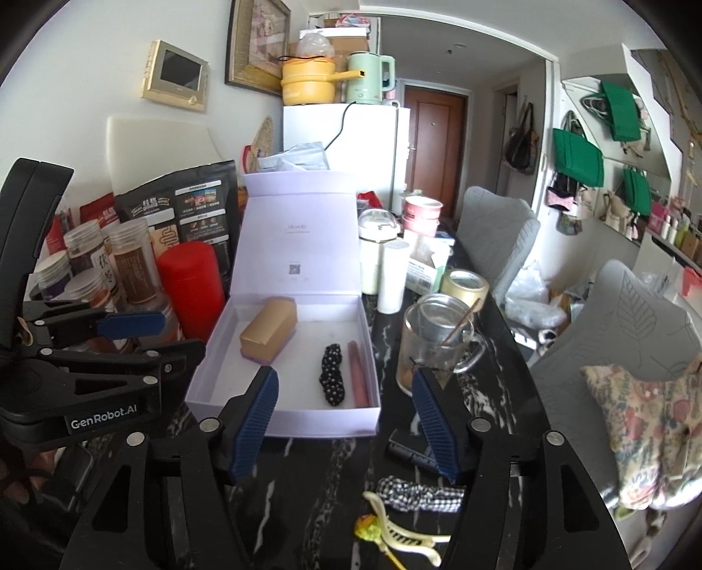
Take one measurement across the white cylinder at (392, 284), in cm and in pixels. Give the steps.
True size ≈ 13.8 cm
Edge pixels: (390, 314), (397, 239)
Size in pixels = √((397 − 390)² + (314 − 239)²) = 75 px
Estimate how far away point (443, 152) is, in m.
3.25
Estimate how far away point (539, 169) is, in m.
1.36
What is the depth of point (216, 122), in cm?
60.5
